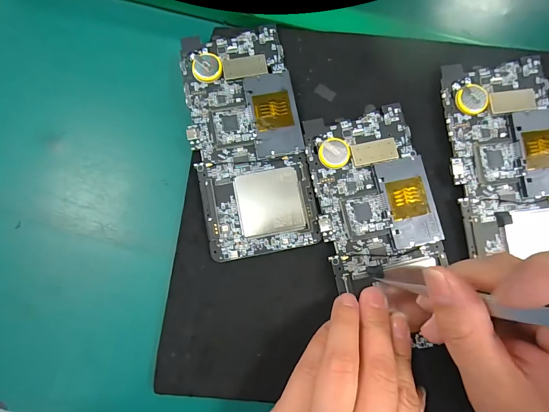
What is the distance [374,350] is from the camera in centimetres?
15.7

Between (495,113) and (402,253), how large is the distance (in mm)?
114

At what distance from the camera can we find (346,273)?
19.1cm

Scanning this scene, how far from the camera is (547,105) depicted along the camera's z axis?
20.3 centimetres

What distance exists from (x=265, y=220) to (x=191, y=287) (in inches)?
2.53

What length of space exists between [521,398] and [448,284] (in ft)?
0.17

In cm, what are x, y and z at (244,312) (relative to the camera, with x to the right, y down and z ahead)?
(-1.9, 6.8, 19.1)

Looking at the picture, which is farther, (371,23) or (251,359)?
(371,23)

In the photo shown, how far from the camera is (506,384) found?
0.13 m

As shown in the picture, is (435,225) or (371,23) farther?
(371,23)

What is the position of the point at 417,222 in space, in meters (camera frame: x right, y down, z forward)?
(0.092, 0.011, 0.192)

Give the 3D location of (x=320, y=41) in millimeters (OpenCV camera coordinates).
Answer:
(34, -119, 218)

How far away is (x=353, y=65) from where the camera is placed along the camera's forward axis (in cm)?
21.6

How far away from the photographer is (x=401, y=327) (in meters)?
0.18

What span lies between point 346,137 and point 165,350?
0.18 metres

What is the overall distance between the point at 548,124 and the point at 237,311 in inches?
9.36

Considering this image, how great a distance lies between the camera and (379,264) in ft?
0.63

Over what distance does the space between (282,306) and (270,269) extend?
2.4cm

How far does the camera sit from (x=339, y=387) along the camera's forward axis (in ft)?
0.45

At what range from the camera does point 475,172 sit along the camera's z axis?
199mm

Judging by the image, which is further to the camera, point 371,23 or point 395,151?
point 371,23
